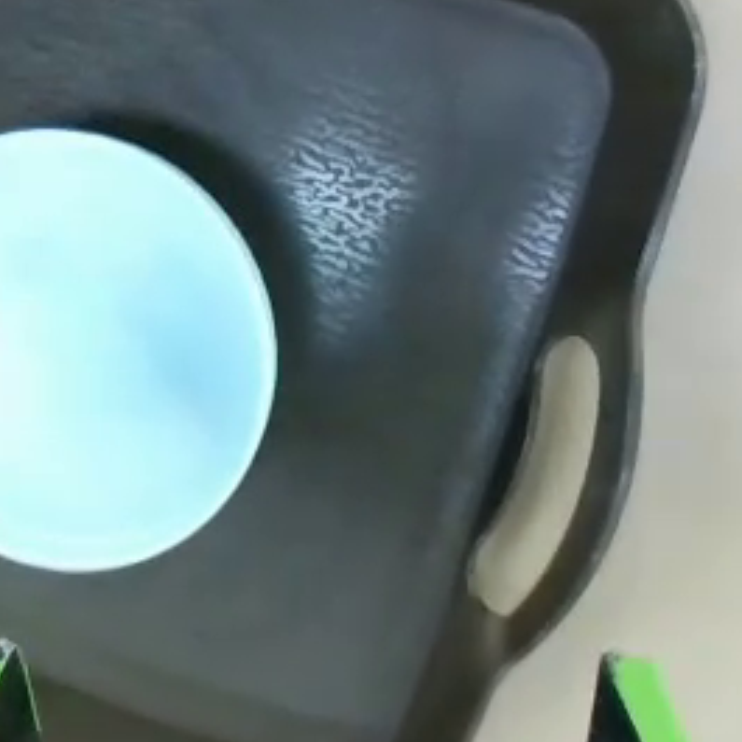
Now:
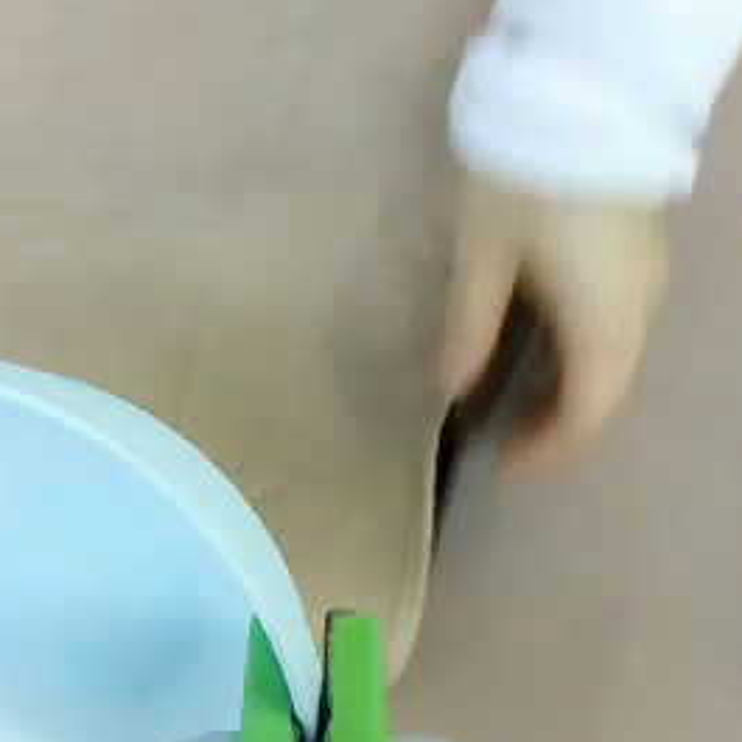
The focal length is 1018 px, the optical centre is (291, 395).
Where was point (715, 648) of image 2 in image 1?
out of view
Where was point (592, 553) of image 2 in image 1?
out of view
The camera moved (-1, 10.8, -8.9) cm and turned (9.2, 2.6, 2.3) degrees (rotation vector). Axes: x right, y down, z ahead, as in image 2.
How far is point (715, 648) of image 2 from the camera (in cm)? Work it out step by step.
In image 1: out of view, so can't triangulate
Estimated depth: about 38.7 cm
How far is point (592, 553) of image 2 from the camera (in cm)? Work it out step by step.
In image 1: out of view, so can't triangulate
Estimated depth: about 38.9 cm
